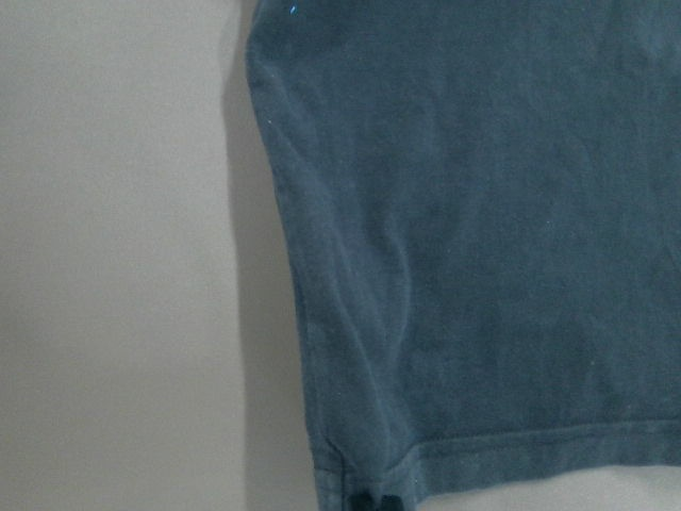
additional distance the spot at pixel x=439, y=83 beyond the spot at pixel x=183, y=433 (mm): 34
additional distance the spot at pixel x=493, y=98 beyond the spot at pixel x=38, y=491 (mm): 53
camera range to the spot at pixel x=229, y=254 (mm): 197
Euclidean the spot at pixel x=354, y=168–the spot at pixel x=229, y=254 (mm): 64
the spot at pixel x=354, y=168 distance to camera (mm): 210
